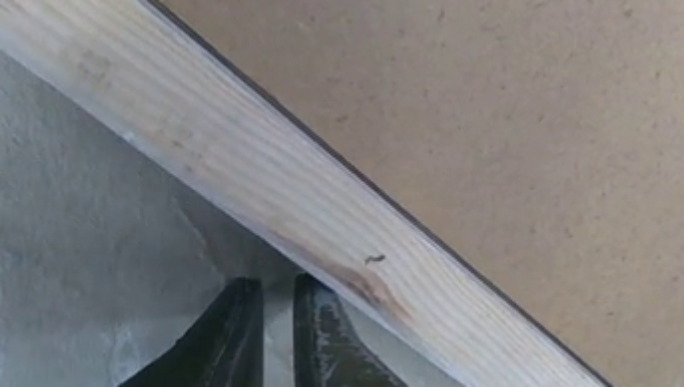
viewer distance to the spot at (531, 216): 153 millimeters
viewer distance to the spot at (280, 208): 126 millimeters
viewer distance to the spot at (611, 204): 158 millimeters
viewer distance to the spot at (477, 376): 155 millimeters
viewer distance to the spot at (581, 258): 161 millimeters
